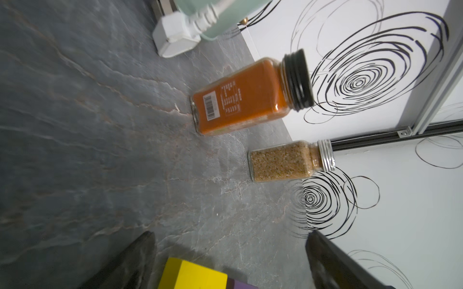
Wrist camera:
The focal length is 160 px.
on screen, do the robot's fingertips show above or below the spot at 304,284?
Above
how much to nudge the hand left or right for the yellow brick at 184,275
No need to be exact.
Left by 3 centimeters
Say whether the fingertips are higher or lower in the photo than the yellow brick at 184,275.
Higher
